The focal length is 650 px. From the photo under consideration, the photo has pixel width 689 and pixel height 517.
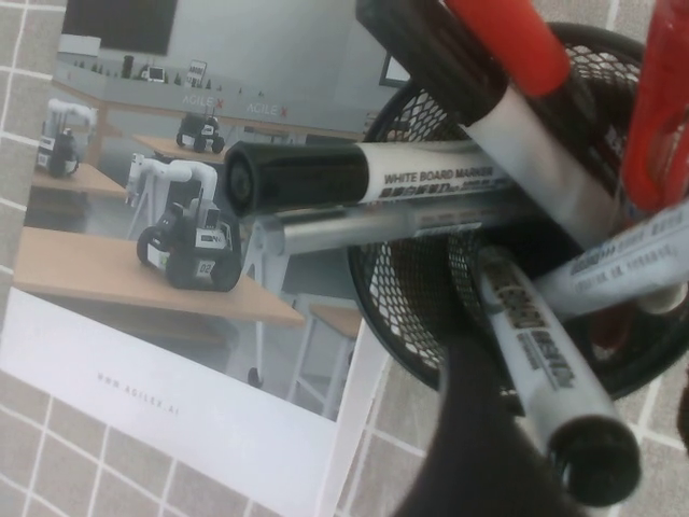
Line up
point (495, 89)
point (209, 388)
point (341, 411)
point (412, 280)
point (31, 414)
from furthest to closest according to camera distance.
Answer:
point (31, 414), point (209, 388), point (341, 411), point (412, 280), point (495, 89)

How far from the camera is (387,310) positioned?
17.7cm

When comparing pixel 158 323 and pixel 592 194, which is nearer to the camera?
pixel 592 194

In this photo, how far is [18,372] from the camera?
348 mm

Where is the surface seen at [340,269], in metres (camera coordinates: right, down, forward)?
(0.002, 0.002, 0.262)

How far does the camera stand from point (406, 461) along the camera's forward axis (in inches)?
10.34

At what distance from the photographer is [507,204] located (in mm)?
183

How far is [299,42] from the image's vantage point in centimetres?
27.4

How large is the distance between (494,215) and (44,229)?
0.832 feet

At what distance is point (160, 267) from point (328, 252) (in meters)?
0.090

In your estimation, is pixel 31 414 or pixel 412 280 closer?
pixel 412 280

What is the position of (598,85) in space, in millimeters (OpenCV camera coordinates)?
(61, -42, 153)

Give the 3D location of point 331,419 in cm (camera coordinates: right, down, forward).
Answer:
(-0.2, 6.2, 26.3)

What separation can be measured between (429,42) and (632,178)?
0.052 metres

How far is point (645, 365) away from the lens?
0.144 metres

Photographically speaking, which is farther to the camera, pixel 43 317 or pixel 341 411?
pixel 43 317

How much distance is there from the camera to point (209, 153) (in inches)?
11.60

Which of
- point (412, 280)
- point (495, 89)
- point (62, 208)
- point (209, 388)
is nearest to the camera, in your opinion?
point (495, 89)

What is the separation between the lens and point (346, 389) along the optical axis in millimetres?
261

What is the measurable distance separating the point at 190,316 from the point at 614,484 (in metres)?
0.221

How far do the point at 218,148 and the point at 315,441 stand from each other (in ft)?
0.443

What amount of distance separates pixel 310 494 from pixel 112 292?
138 millimetres

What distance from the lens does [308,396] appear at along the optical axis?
0.878 ft
